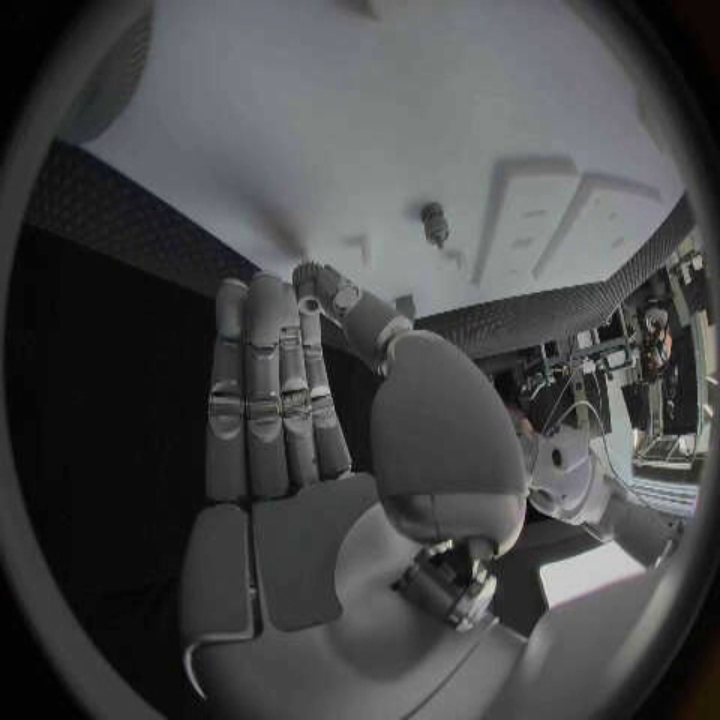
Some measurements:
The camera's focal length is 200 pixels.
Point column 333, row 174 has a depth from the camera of 8.2 cm.
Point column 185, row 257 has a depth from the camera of 10.9 cm.
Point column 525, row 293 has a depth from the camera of 19.0 cm.
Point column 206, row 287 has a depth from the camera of 14.8 cm.
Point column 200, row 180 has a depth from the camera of 6.6 cm.
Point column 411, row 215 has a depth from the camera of 10.6 cm.
